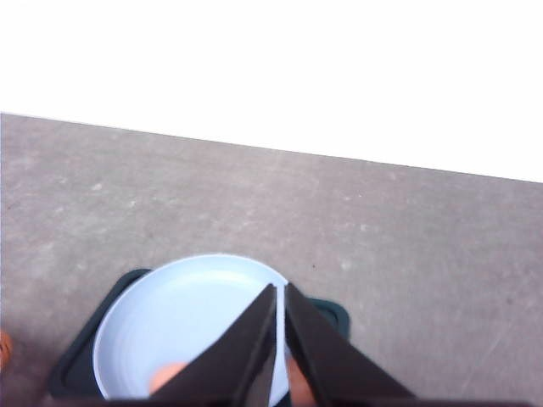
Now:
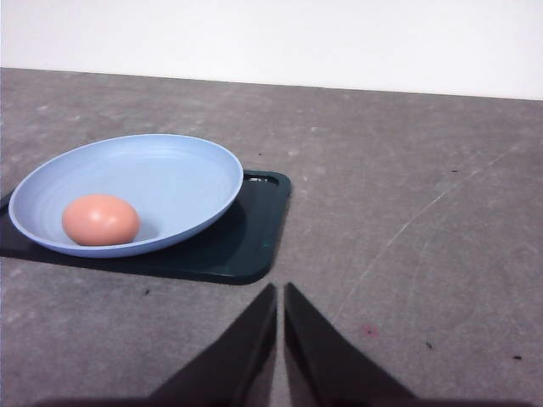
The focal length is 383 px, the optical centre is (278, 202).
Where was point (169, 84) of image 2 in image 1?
[215, 151]
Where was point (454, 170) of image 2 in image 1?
[509, 301]
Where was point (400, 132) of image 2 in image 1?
[451, 237]
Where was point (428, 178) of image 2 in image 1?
[484, 312]
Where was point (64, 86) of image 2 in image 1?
[114, 152]
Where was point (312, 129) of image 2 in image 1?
[362, 228]
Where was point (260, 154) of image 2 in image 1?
[313, 266]
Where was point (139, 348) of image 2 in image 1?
out of view
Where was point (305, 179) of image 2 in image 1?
[362, 307]
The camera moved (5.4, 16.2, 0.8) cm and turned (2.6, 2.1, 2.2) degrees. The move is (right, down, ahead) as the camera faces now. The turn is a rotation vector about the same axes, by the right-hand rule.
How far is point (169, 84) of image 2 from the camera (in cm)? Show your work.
Match in image 1: (215, 151)
Lens distortion: small
With the camera's turn undone = (215, 151) rotated by (-2.6, -2.1, -2.2) degrees = (199, 171)
Shift in y = 171 - 84 = 87 px
Pixels from centre = 171 - 202 = -31 px
Depth = (focal length * move down - pixels from centre * move ahead) / shift = (383 * 16.2 - (-31) * 0.8) / 87 = (6204.6 - (-24.8)) / 87 = 6229.4 / 87 = 71.6 cm
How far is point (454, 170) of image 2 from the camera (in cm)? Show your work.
Match in image 1: (509, 301)
Lens distortion: small
With the camera's turn undone = (509, 301) rotated by (-2.6, -2.1, -2.2) degrees = (497, 309)
Shift in y = 309 - 170 = 139 px
Pixels from centre = 309 - 202 = 107 px
Depth = (focal length * move down - pixels from centre * move ahead) / shift = (383 * 16.2 - 107 * 0.8) / 139 = (6204.6 - 85.6) / 139 = 6119 / 139 = 44.0 cm
